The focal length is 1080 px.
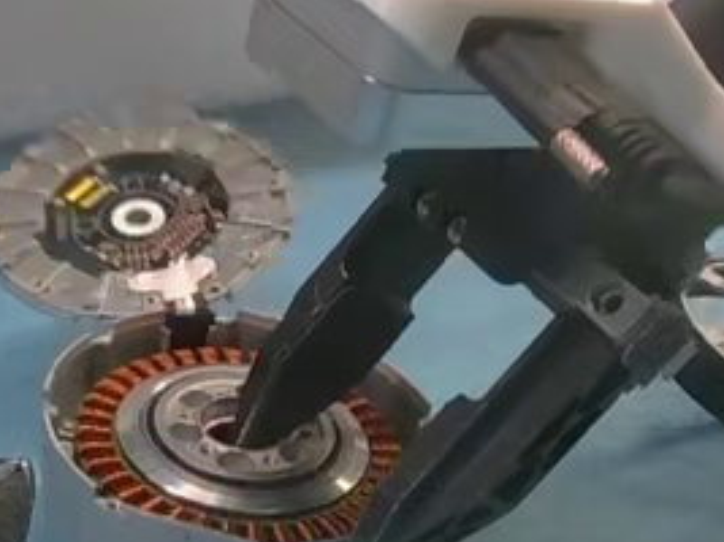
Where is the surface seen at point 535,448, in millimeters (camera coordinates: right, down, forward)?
(34, 35, 209)

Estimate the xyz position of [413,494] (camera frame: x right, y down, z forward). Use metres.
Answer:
(0.010, 0.045, 0.214)

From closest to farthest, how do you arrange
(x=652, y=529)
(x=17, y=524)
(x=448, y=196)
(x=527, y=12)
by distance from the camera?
(x=17, y=524)
(x=527, y=12)
(x=448, y=196)
(x=652, y=529)

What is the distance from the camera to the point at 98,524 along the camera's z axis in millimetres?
225

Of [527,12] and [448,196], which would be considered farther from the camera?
[448,196]

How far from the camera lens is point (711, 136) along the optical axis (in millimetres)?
188

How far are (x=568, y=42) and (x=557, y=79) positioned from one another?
13 mm

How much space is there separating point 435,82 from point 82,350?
0.140 m

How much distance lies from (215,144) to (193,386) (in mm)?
81

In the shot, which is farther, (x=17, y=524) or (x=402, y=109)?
(x=402, y=109)

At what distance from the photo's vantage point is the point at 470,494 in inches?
8.32

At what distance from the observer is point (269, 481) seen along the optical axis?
23.5 centimetres

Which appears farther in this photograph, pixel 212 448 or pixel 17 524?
pixel 212 448

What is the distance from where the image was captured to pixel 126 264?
29.0cm

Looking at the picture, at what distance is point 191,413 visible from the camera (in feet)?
0.825

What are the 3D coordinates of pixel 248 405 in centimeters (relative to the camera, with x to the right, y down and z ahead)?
(-2.7, 3.2, 24.7)

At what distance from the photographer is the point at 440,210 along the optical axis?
0.721 feet

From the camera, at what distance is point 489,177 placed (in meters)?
0.213

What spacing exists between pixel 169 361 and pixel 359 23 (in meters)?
0.135

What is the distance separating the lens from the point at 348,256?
0.245m

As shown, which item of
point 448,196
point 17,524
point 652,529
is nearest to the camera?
point 17,524

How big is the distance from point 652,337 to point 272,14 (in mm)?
87

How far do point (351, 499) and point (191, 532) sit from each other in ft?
0.126
